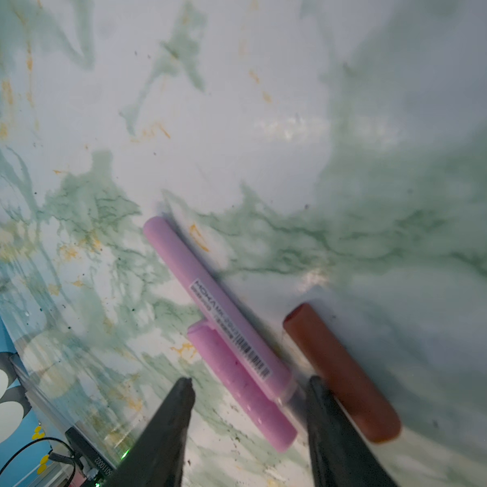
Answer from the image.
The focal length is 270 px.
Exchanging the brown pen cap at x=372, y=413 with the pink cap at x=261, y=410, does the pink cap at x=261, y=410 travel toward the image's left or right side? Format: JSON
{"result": "right"}

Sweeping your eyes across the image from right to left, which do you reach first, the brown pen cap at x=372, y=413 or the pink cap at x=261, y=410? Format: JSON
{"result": "the brown pen cap"}

